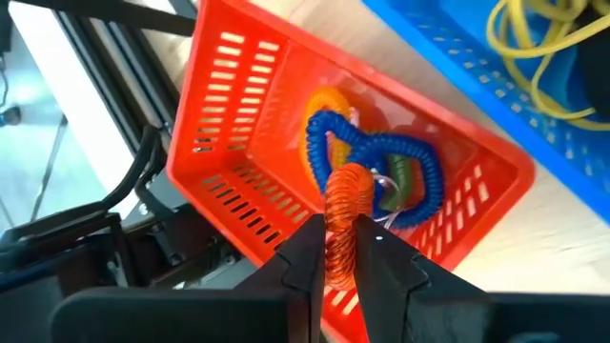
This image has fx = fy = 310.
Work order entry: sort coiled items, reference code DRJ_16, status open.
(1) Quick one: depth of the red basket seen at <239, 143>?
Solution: 213 mm
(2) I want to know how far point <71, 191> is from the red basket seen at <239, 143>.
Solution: 2712 mm
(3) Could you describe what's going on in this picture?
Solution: A dark gripper is holding an orange coiled item over a red slotted basket that has blue, yellow and green pieces in it. Next to it is a blue container with a yellow cord, and both sit on a pale surface. Some dark equipment and cables can be seen on the left.
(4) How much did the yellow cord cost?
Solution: I can't tell the price from a photo.
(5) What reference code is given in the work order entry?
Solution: DRJ_16
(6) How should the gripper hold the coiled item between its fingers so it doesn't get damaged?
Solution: Gently, without crushing or overstretching it.
